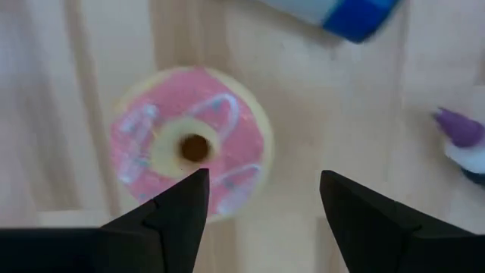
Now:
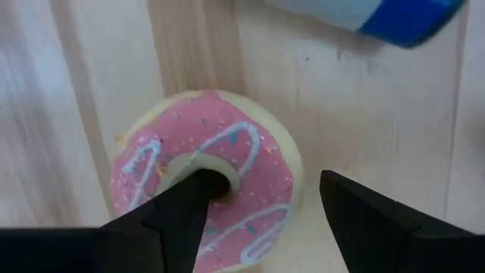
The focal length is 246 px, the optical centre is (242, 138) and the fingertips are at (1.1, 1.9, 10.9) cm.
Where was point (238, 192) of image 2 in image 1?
[217, 152]
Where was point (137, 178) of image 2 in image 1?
[132, 136]
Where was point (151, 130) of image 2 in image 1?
[148, 96]
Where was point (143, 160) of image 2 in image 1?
[139, 121]
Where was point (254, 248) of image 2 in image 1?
[229, 200]
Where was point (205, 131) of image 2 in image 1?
[193, 100]
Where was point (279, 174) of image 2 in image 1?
[253, 138]
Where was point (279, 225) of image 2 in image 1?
[251, 181]
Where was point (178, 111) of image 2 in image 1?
[171, 82]
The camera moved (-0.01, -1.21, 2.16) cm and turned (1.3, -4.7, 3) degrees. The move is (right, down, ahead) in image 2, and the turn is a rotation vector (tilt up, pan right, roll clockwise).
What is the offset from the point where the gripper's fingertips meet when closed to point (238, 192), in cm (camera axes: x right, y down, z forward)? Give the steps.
Match in image 1: (217, 152)
Lens distortion: small
Corrected for the turn = (217, 152) rotated by (-1.3, 4.7, -3) degrees = (238, 158)
Shift in y = 158 - 192 = -34 px
Pixels from centre = 158 - 138 = 20 px
Depth = (focal length · move down - pixels from centre · move ahead) / shift = (246 · (-1.21) - 20 · 2.16) / (-34) = (-297.66 - 43.2) / (-34) = -340.86 / (-34) = 10.0 cm
Right of the camera = (x - centre x) · depth / focal length = (238 - 242) · 10.0 / 246 = -0.2 cm
Down from the camera = (y - centre y) · depth / focal length = (192 - 138) · 10.0 / 246 = 2.2 cm
Offset = (right, down, depth) - fingertips = (-0.2, 2.2, 10.0) - (1.1, 1.9, 10.9) = (-1.3, 0.3, -0.9) cm
If I closed now, would that point be between the fingertips? yes
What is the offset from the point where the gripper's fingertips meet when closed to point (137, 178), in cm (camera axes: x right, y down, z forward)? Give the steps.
Match in image 1: (132, 136)
Lens distortion: small
Corrected for the turn = (132, 136) rotated by (-1.3, 4.7, -3) degrees = (156, 147)
Shift in y = 147 - 178 = -31 px
Pixels from centre = 147 - 138 = 9 px
Depth = (focal length · move down - pixels from centre · move ahead) / shift = (246 · (-1.21) - 9 · 2.16) / (-31) = (-297.66 - 19.44) / (-31) = -317.1 / (-31) = 10.2 cm
Right of the camera = (x - centre x) · depth / focal length = (137 - 242) · 10.2 / 246 = -4.4 cm
Down from the camera = (y - centre y) · depth / focal length = (178 - 138) · 10.2 / 246 = 1.7 cm
Offset = (right, down, depth) - fingertips = (-4.4, 1.7, 10.2) - (1.1, 1.9, 10.9) = (-5.5, -0.2, -0.7) cm
If I closed now, would that point be between the fingertips? no
